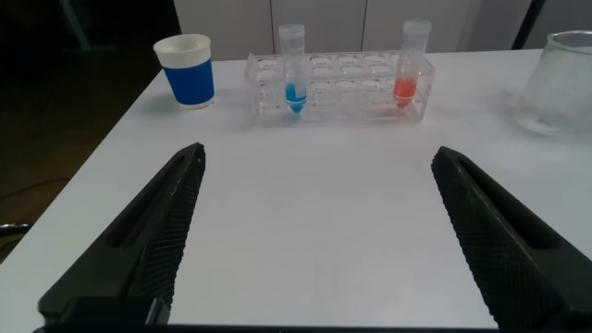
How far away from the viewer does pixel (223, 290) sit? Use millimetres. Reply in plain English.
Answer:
In this image, the depth of pixel (223, 290) is roughly 243 mm.
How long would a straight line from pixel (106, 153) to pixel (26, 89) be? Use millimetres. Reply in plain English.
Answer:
Going straight from pixel (106, 153) to pixel (26, 89) covers 2664 mm.
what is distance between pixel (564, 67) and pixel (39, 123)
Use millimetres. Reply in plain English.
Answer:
From pixel (564, 67) to pixel (39, 123) it is 2516 mm.
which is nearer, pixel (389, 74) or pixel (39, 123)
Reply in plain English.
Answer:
In the depth comparison of pixel (389, 74) and pixel (39, 123), the closer one is pixel (389, 74).
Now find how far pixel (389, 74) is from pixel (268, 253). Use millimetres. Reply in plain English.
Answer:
The 3D distance between pixel (268, 253) and pixel (389, 74) comes to 274 mm.
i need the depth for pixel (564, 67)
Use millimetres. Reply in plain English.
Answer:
The distance between the camera and pixel (564, 67) comes out to 337 mm.
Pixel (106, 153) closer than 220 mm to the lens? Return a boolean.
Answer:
false
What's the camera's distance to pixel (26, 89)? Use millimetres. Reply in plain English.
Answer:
The photo places pixel (26, 89) at a depth of 2278 mm.
